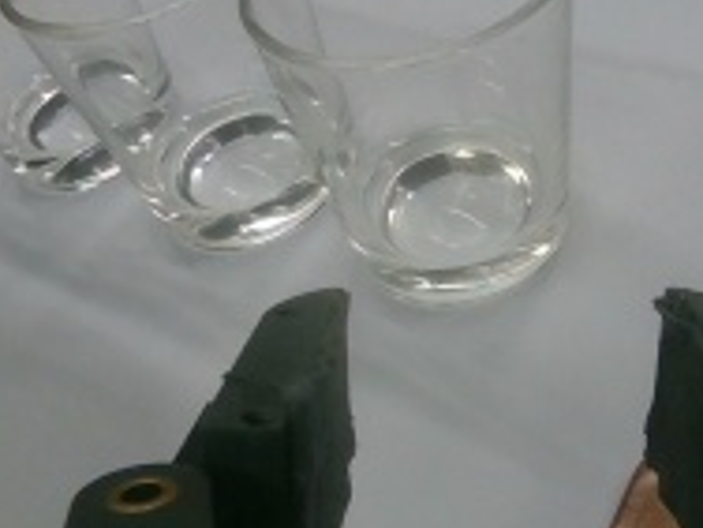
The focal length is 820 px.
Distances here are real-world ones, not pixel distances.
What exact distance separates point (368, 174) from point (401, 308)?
0.053 metres

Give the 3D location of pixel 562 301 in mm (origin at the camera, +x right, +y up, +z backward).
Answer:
(57, -10, -213)

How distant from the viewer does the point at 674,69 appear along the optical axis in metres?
0.259

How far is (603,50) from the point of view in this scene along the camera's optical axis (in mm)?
273

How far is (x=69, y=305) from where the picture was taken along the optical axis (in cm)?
25.8

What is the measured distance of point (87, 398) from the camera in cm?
23.2

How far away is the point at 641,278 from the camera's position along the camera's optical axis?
0.211 metres

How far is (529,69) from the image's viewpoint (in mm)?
165

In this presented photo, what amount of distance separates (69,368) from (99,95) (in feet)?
0.265

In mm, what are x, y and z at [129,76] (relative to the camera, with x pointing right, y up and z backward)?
(-52, 44, -202)

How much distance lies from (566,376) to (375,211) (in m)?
0.063

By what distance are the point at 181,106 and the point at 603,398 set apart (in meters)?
0.127

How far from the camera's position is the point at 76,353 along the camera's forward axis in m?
0.244

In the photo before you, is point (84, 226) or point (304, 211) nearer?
point (304, 211)

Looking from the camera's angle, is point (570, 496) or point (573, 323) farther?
point (573, 323)

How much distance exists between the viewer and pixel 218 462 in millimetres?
77

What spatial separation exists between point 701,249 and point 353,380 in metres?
0.100

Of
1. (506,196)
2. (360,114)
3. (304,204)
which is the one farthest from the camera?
(304,204)

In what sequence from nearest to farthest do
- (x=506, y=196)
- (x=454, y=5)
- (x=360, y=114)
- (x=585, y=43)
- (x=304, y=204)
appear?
(x=360, y=114) < (x=506, y=196) < (x=454, y=5) < (x=304, y=204) < (x=585, y=43)

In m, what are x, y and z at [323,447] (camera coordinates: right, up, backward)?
(-0.003, -0.019, -0.086)

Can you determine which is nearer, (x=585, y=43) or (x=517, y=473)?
(x=517, y=473)

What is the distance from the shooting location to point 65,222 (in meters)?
0.283

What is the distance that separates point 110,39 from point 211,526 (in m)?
0.149
